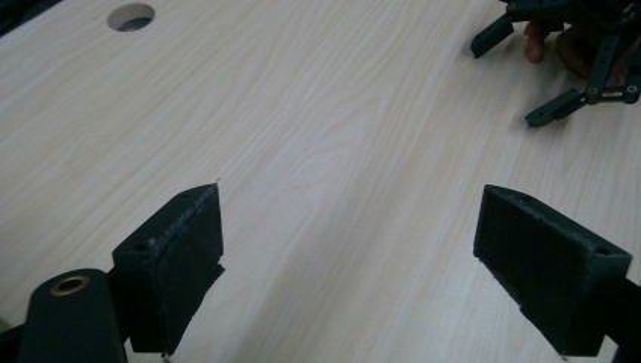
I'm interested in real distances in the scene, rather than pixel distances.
The point at 327,102 lies at a distance from the point at 495,266 of about 9 inches.
The point at 551,200 lies at a distance from the point at 3,129 of about 18 inches.
The point at 362,263 lies at a distance from the point at 384,344 of about 2 inches.
